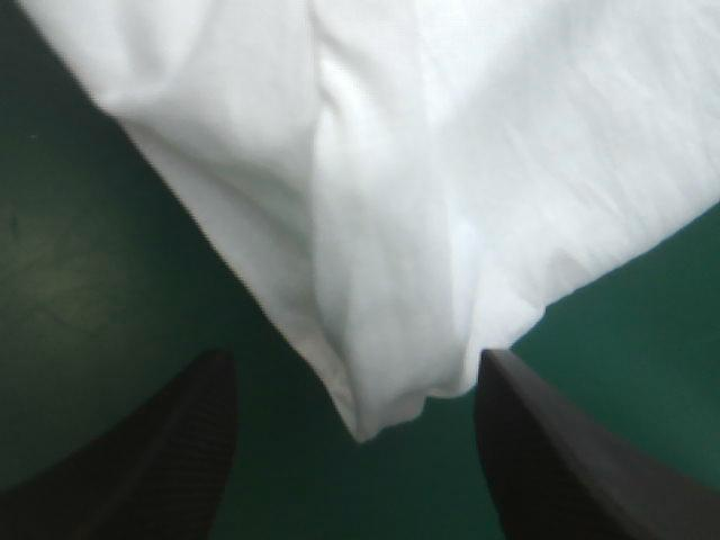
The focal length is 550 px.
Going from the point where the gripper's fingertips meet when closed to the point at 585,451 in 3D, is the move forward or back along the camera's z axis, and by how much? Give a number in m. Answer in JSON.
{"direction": "back", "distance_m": 0.042}

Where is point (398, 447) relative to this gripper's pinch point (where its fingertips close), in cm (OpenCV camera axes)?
(1.2, 3.2, 5.3)

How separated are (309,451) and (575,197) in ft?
0.349

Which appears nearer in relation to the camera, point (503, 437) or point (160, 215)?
point (503, 437)

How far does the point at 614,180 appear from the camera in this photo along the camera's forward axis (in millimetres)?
148

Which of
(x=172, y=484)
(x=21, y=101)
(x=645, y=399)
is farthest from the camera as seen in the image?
(x=645, y=399)

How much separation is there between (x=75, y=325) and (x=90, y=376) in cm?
1.5

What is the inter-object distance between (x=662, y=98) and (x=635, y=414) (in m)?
0.100

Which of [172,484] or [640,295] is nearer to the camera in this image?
[172,484]

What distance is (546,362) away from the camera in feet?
0.564

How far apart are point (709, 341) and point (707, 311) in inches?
0.43

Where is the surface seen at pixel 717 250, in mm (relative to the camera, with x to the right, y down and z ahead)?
(110, 2, 171)

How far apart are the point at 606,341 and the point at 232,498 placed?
0.124 metres

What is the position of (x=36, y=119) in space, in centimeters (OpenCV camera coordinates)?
(-7.7, -3.0, 13.6)

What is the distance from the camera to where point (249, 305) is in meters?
0.155

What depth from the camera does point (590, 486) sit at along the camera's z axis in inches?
2.74

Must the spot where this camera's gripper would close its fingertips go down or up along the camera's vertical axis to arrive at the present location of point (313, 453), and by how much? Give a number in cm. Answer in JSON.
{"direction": "down", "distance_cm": 3.3}

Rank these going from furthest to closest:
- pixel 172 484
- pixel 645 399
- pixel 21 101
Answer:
1. pixel 645 399
2. pixel 21 101
3. pixel 172 484

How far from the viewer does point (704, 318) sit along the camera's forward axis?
176 millimetres

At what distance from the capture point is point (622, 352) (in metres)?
0.175

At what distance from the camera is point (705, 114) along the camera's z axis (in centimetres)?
14.9

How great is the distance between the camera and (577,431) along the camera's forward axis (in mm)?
84

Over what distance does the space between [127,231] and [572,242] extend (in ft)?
0.380

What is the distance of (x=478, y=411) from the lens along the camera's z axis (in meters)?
0.117

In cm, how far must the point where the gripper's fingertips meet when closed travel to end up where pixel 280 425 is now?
5.7

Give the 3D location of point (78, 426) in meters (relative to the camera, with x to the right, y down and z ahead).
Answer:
(-0.078, 0.052, 0.157)
